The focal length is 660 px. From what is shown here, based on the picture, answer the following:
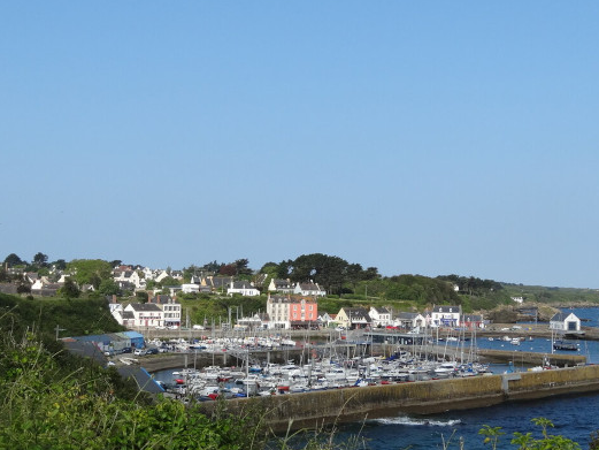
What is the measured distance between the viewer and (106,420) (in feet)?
16.0

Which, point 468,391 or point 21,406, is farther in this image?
point 468,391

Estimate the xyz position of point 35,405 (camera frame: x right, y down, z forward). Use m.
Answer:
(-1.91, 1.31, 4.79)

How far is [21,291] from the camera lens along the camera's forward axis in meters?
69.2

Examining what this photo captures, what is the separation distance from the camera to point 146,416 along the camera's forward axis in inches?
213

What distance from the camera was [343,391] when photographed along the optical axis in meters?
30.5

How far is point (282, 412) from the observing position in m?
28.2

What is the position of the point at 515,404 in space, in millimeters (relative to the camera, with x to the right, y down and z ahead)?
(11715, 9741, 35112)

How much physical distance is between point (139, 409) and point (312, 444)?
1.74m

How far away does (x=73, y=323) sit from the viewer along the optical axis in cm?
4604

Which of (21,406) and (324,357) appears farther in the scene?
(324,357)

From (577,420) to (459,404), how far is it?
6.12 metres

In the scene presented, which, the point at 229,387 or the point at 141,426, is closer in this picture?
the point at 141,426

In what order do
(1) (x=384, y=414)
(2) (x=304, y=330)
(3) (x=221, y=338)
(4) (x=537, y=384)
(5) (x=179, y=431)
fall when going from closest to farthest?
(5) (x=179, y=431)
(1) (x=384, y=414)
(4) (x=537, y=384)
(3) (x=221, y=338)
(2) (x=304, y=330)

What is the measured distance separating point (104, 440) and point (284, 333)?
7006 cm

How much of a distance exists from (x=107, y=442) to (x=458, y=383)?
3314cm

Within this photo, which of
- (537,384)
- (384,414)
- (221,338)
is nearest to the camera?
(384,414)

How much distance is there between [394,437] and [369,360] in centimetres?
2442

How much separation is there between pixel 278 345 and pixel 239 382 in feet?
74.4

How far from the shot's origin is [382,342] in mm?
70422

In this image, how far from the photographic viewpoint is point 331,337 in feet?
226

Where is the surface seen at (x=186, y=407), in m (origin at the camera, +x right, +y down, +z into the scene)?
(-1.02, 1.66, 5.95)

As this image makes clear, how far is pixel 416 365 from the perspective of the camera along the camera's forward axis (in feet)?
157
